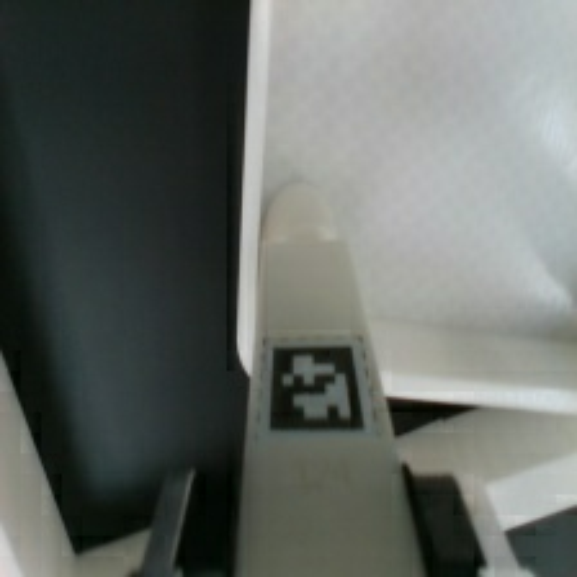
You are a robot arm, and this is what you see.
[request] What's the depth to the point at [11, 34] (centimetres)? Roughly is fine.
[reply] Approximately 15 centimetres
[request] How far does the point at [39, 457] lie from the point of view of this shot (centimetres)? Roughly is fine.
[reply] Approximately 20 centimetres
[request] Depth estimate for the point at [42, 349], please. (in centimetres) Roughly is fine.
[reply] Approximately 19 centimetres
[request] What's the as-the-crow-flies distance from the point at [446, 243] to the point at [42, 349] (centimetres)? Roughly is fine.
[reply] Approximately 19 centimetres
